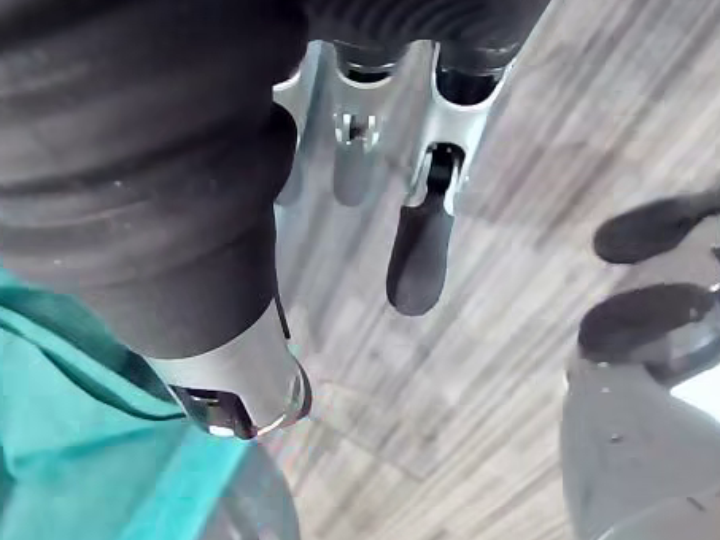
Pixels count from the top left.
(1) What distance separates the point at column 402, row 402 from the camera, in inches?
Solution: I'd say 35.8 in.
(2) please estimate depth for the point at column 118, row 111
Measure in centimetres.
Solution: The depth is 4.5 cm.
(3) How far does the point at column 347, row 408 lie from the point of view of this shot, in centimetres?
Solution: Roughly 96.6 cm from the viewpoint.
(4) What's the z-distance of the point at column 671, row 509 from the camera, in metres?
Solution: Maybe 0.209 m.
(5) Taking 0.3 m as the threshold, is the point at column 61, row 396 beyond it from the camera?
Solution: no
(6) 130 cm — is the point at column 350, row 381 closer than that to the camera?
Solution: yes
